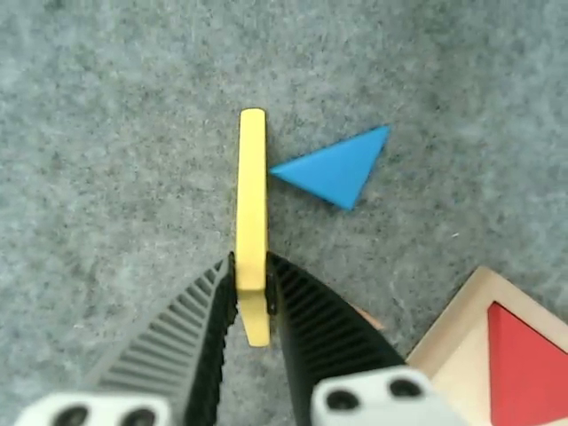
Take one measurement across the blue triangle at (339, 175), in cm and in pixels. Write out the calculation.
Actual span ≈ 2.3 cm
Endpoints: (328, 146), (352, 208)
Span in pixels = √((352 − 328)² + (208 − 146)²) = 66 px
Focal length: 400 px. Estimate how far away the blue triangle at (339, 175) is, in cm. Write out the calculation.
Depth = focal length × actual span ÷ span in pixels = 400 × 2.3 ÷ 66 = 13.9 cm
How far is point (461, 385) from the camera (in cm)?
16.4
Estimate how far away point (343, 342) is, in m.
0.09
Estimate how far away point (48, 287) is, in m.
0.14
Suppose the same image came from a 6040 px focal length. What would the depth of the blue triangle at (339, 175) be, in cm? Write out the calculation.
Depth = focal length × actual span ÷ span in pixels = 6040 × 2.3 ÷ 66 = 210.5 cm
